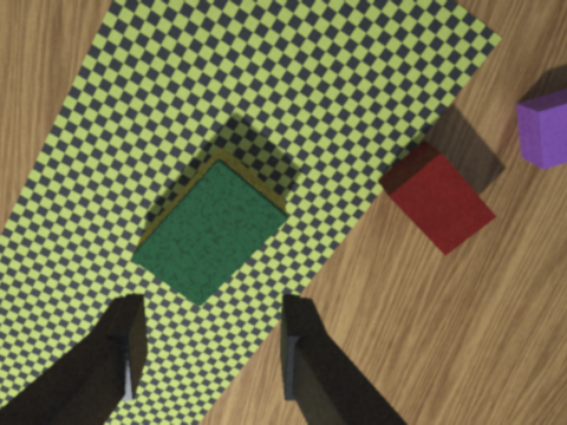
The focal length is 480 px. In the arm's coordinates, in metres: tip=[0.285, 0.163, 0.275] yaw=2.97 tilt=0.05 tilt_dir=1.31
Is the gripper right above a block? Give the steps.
Block: pixel (436, 197)
Spot straight below the gripper: (234, 140)
Offset right in the image ≈ 0.145 m
Offset up in the image ≈ -0.031 m
Image right, in the arm's axes = (cos(yaw), sin(yaw)) = (cos(2.97), sin(2.97)) = (-0.985, 0.171)
Image up, in the arm's axes = (-sin(yaw), cos(yaw)) = (-0.171, -0.985)
Move = offset right × image right + offset up × image up = 0.145 × (-0.985, 0.171) + (-0.031) × (-0.171, -0.985) = (-0.138, 0.055) m
Goal = tip + move = (0.285, 0.163) + (-0.138, 0.055) = (0.147, 0.218) m
Distance to move = √((-0.138)² + 0.055²) = 0.149 m
Lined up (within 0.02 m)? 0.149 ≥ 0.02, so no
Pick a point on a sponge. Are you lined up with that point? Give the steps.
Sponge: pixel (210, 228)
Spot straight below the gripper: (234, 140)
Offset right in the image ≈ -0.017 m
Offset up in the image ≈ -0.057 m
Image right, in the arm's axes = (cos(yaw), sin(yaw)) = (cos(2.97), sin(2.97)) = (-0.985, 0.171)
Image up, in the arm's axes = (-sin(yaw), cos(yaw)) = (-0.171, -0.985)
Move = offset right × image right + offset up × image up = -0.017 × (-0.985, 0.171) + (-0.057) × (-0.171, -0.985) = (0.026, 0.053) m
Goal = tip + move = (0.285, 0.163) + (0.026, 0.053) = (0.311, 0.216) m
Distance to move = √(0.026² + 0.053²) = 0.059 m
Lined up (within 0.02 m)? 0.059 ≥ 0.02, so no
